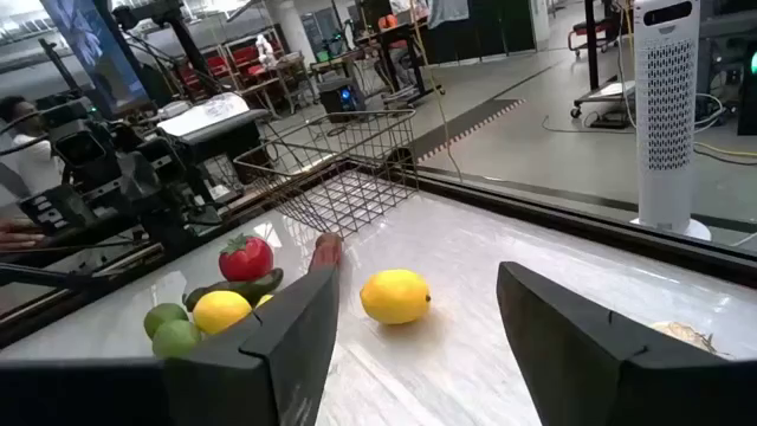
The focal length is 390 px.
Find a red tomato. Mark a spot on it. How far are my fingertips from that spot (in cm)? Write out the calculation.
Where the fingertips would meet: pixel (422, 280), depth ≈ 10.9 cm
Red tomato: pixel (245, 260), depth ≈ 48.5 cm
Forward = object depth - fingertip depth = 48.5 - 10.9 = 37.6 cm
Right of the fingertips ≈ -18.6 cm
Down from the fingertips ≈ 3.9 cm
Straight-line distance = √(forward² + right² + down²) = √(37.6² + (-18.6)² + 3.9²) = 42.1 cm
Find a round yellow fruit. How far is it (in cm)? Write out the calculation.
Pixel: (395, 297)
Edge pixels: (361, 297), (429, 297)
Apparent span = 429 - 361 = 68 px
Actual span ≈ 6.5 cm
Distance = focal length · actual span / apparent span = 390 · 6.5 / 68 = 37.3 cm
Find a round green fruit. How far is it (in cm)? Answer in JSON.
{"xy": [167, 312], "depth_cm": 44.9}
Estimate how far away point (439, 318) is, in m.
0.362
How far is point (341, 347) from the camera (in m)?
0.369
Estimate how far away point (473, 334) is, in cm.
33.3
